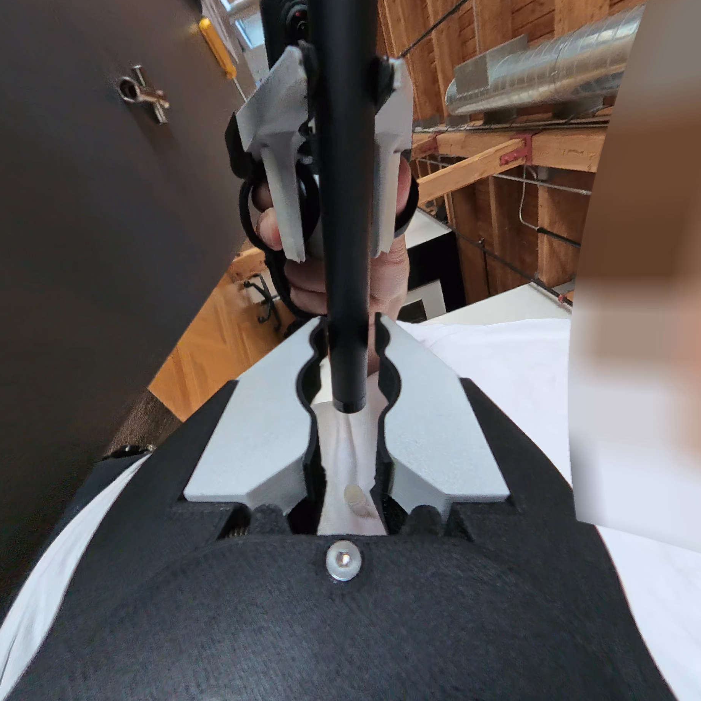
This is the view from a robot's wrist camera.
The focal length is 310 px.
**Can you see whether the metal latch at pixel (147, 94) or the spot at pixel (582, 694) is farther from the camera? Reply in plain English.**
Depth comparison of the metal latch at pixel (147, 94) and the spot at pixel (582, 694): the farther is the metal latch at pixel (147, 94).

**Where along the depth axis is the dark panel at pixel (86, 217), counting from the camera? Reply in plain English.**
In camera coordinates, the dark panel at pixel (86, 217) has a depth of 11.0 cm.

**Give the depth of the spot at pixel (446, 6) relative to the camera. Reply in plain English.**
The depth of the spot at pixel (446, 6) is 374.1 cm.

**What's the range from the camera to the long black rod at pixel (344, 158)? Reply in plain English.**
Along the camera's viewing axis, the long black rod at pixel (344, 158) is 8.2 cm out.

